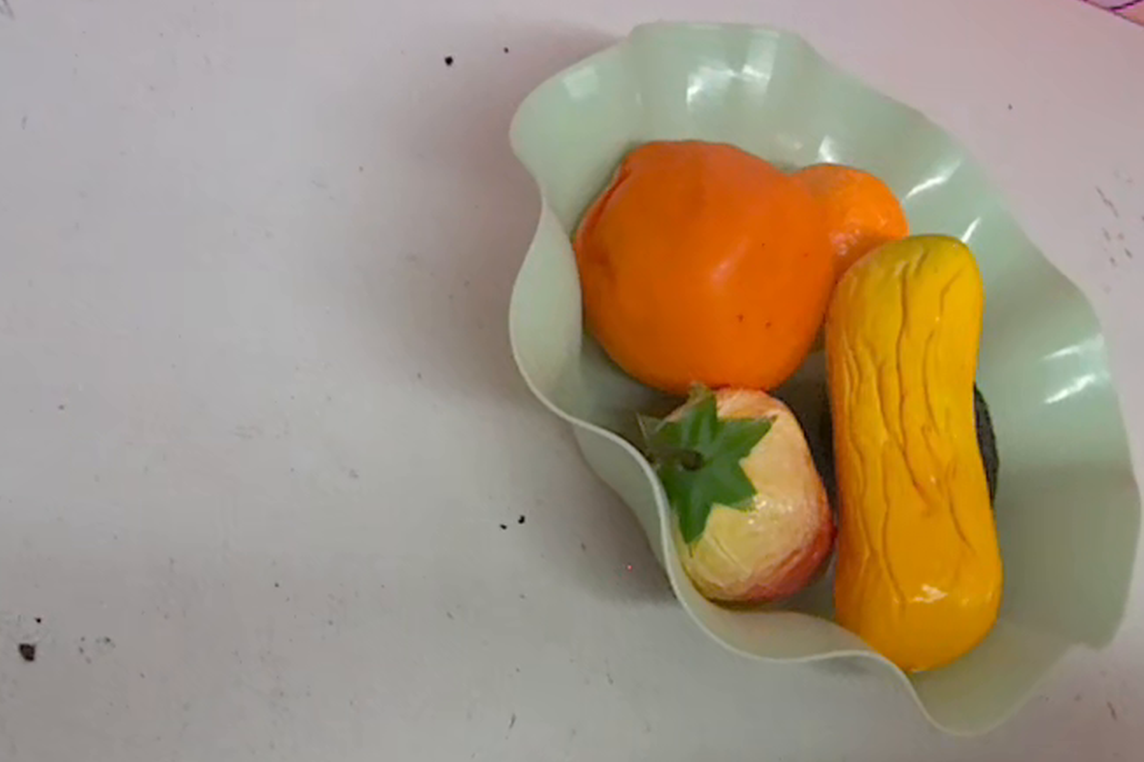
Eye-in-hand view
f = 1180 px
(1) Ignoring how they appear in the image, which is bigger: the fruit bowl at (745,88) or the long yellow fruit at (910,300)?
Solution: the fruit bowl
(2) Must the fruit bowl at (745,88) go left or right to be in the horizontal centre of the picture?
Solution: left
(3) To put the fruit bowl at (745,88) at the long yellow fruit at (910,300), which way in the frame must it move? Answer with up or down.
Solution: down
(4) Determine whether the long yellow fruit at (910,300) must move left or right to become horizontally centred in the image.
Solution: left
